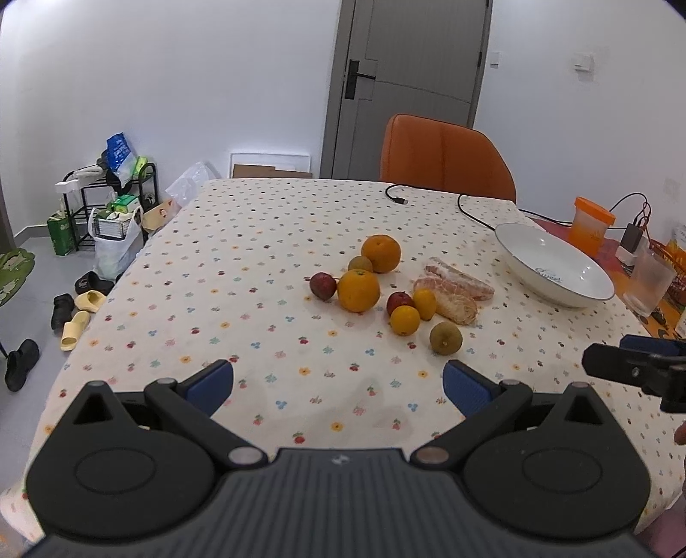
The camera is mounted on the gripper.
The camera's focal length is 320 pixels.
**Depth to the point at (271, 68), please. Tell me briefly.**
1.37 m.

**In this picture, how far from the camera is the point at (347, 177)? Tell me briefly.**
About 1.77 m.

**From this vantage point, how far off is the point at (327, 410)? Tell me briefly.**
About 0.20 m from the camera.

